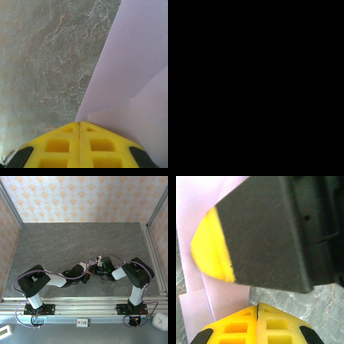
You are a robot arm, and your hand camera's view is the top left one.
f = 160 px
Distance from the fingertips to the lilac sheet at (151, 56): 5.7 cm.
